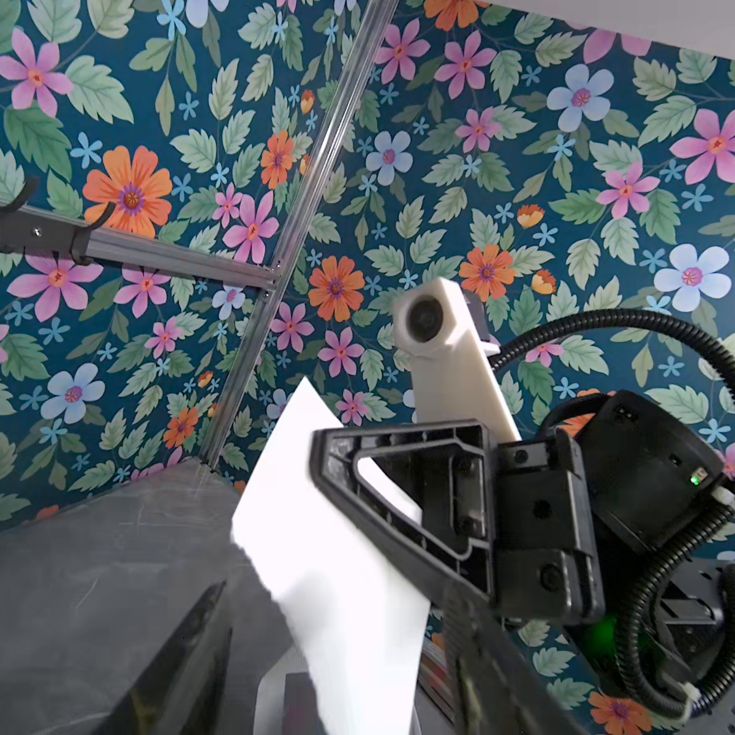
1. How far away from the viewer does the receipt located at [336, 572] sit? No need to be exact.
130 mm
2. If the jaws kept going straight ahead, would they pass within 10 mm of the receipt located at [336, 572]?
no
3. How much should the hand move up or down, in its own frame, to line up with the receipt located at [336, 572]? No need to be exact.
down: 24 mm
